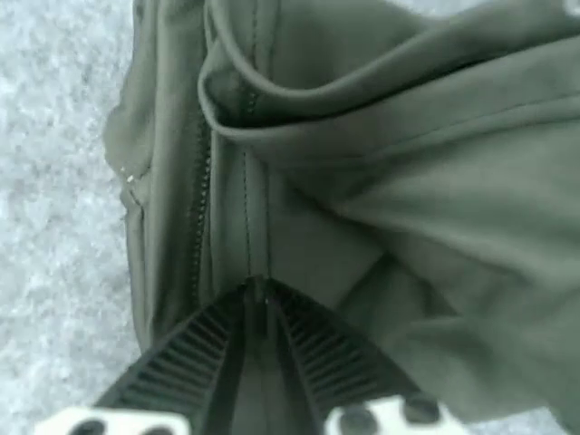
the point at (398,337) depth value: 148 millimetres
the point at (314,66)-the point at (336,373) closer to camera: the point at (336,373)
the point at (186,379) range from camera: 87 millimetres
the point at (227,72) z distance from camera: 108 millimetres
distance camera to the point at (224,88): 110 millimetres
